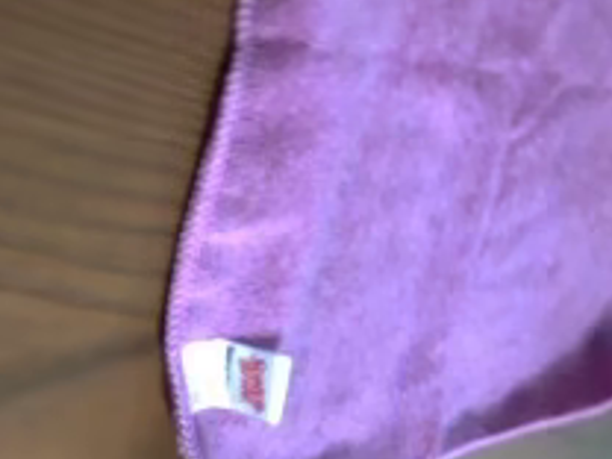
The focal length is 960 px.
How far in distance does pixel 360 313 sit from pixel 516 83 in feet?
0.32

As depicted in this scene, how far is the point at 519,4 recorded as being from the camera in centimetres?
33.0

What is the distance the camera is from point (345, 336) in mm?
312

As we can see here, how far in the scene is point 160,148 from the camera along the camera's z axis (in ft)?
0.78

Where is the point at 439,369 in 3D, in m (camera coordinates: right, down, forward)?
(0.048, 0.052, 0.361)

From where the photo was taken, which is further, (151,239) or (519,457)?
(519,457)

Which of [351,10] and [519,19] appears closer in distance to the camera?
[351,10]

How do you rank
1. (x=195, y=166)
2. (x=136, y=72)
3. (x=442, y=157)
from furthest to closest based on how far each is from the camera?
1. (x=442, y=157)
2. (x=195, y=166)
3. (x=136, y=72)

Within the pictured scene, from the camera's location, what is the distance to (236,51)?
0.799ft

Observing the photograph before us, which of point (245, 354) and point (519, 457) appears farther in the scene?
point (519, 457)

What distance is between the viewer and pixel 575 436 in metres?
0.48

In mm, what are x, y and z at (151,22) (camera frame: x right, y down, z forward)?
(-37, -48, 224)

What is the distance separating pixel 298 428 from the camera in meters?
0.30

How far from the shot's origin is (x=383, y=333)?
32.9cm

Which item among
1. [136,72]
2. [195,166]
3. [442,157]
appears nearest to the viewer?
[136,72]

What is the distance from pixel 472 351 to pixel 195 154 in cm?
17.3

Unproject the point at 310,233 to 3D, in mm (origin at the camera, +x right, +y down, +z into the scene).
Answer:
(0, 2, 283)

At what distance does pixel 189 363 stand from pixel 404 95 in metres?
0.11

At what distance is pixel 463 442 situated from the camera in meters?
0.37

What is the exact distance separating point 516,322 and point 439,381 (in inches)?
2.10

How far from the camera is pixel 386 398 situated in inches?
13.25

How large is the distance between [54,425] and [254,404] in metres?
0.06

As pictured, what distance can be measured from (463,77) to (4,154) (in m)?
0.17
